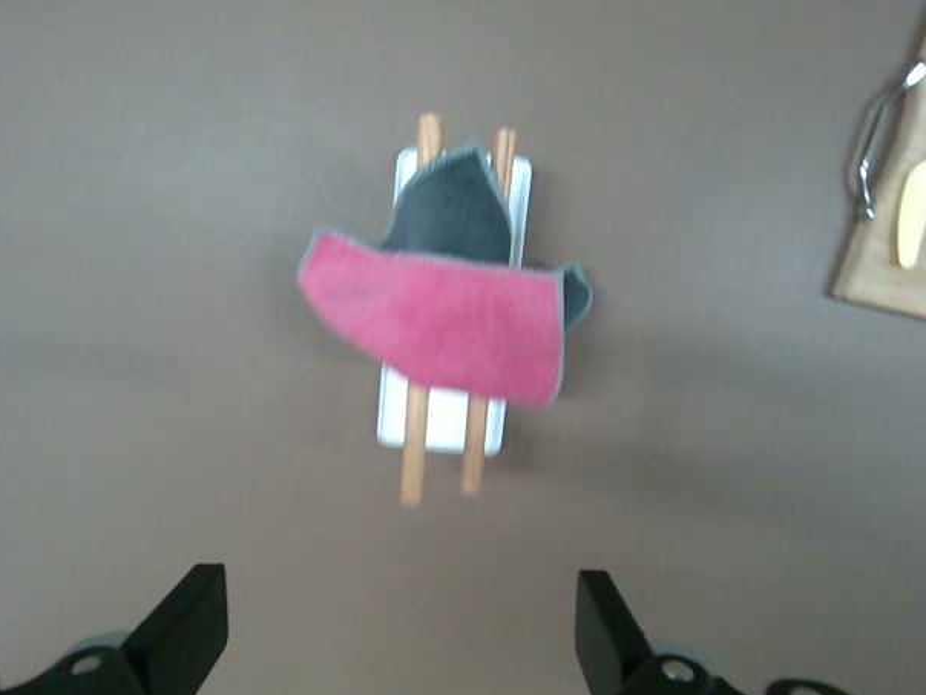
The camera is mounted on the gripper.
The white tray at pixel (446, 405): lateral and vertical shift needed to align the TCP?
right 0.6 in / up 0.2 in
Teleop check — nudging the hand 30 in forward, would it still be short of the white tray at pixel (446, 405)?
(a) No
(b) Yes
a
